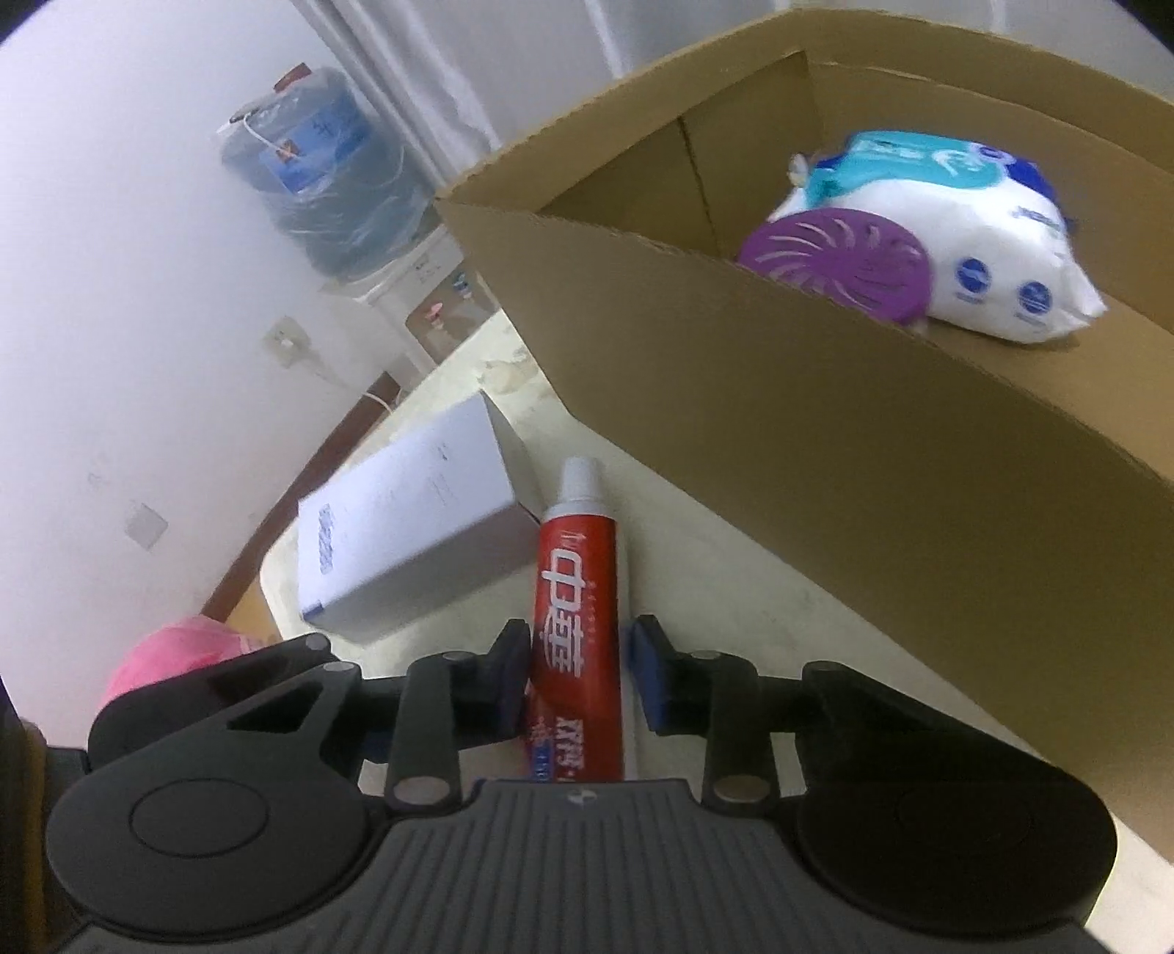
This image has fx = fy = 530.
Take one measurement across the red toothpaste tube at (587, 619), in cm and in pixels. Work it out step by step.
True size: about 2.0 cm
Opposite edges: (534, 621), (617, 618)
Size in the image = sqrt((617 - 534)^2 + (621 - 618)^2) = 83 px
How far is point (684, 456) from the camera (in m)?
0.154
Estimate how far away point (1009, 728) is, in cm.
10.0
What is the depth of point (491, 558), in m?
0.176
